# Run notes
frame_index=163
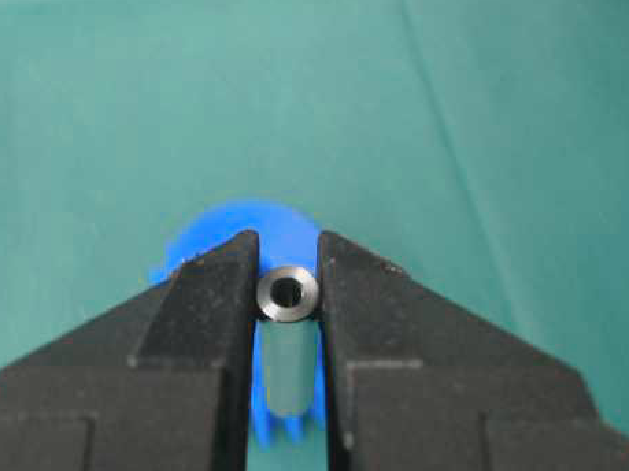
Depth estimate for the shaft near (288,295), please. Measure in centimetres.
From the viewpoint of this photo, the shaft near (288,295) is 14.8cm away.
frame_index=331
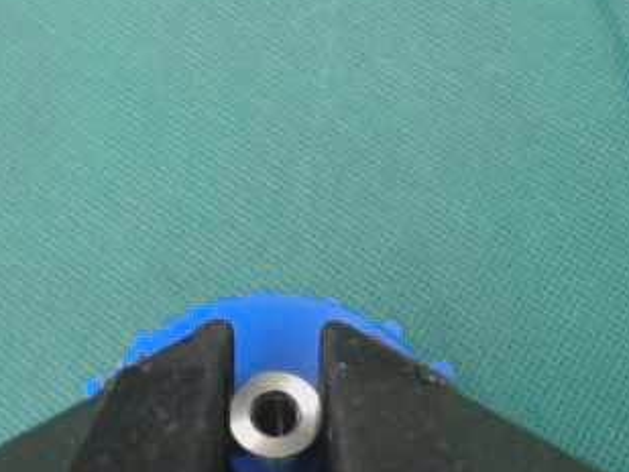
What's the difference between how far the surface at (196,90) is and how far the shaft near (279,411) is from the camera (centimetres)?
The surface at (196,90) sits deeper in the scene than the shaft near (279,411), by 10.1cm.
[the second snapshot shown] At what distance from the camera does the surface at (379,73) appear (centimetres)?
The surface at (379,73) appears at a camera distance of 25.1cm.
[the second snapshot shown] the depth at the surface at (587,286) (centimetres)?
The picture puts the surface at (587,286) at a depth of 22.8cm.
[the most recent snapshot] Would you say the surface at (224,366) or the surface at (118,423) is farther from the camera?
Between the surface at (224,366) and the surface at (118,423), the one lying at greater depth is the surface at (224,366).
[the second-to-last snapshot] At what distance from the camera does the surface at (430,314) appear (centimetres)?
The camera is separated from the surface at (430,314) by 11.2cm.
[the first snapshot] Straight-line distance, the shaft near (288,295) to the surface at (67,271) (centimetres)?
A straight line from the shaft near (288,295) to the surface at (67,271) would be 16.8cm long.
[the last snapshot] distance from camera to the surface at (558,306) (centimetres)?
From where the picture was taken, the surface at (558,306) is about 22.6cm away.
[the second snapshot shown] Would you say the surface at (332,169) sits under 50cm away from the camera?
yes
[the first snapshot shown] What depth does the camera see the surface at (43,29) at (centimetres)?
Along the camera's viewing axis, the surface at (43,29) is 35.2cm out.
